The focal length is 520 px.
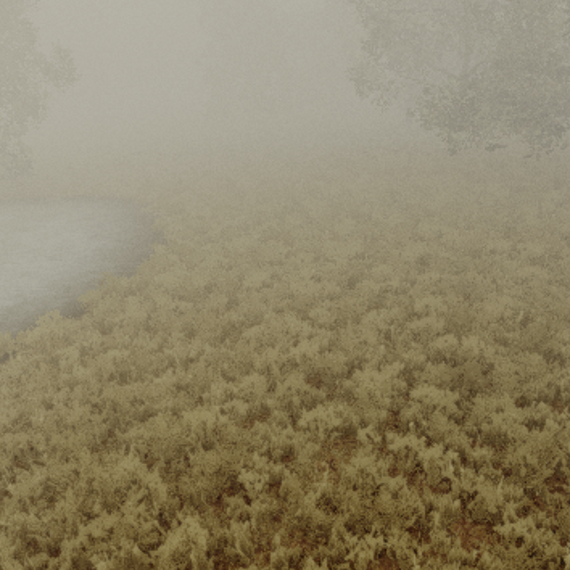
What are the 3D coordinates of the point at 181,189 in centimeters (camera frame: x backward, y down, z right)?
(-2234, -415, -458)

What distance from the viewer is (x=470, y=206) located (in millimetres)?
17742

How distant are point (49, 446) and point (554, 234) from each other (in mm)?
14332

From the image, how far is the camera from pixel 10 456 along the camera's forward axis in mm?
6268

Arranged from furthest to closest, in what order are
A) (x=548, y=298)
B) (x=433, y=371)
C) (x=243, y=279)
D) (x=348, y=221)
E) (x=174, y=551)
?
1. (x=348, y=221)
2. (x=243, y=279)
3. (x=548, y=298)
4. (x=433, y=371)
5. (x=174, y=551)

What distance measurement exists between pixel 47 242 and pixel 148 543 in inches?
577

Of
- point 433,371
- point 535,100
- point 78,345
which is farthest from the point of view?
point 535,100

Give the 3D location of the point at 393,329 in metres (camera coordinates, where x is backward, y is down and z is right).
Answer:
(-9.81, 0.84, 2.02)

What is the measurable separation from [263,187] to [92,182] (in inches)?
364

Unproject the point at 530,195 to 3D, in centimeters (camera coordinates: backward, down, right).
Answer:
(-1848, -306, 842)

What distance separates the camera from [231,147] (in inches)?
1374

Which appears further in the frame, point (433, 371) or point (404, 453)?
point (433, 371)

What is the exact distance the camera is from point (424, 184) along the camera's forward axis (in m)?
21.4

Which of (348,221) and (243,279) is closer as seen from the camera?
(243,279)

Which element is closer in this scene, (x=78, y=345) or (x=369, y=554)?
(x=369, y=554)

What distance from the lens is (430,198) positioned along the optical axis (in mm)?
18420

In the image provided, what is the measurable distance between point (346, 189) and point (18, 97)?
1765 cm

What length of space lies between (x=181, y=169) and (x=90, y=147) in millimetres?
15047
